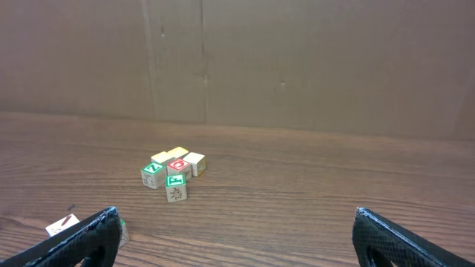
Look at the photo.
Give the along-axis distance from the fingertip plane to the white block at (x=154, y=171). 10.3 in
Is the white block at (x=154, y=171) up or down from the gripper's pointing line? down
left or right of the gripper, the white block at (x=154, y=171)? left
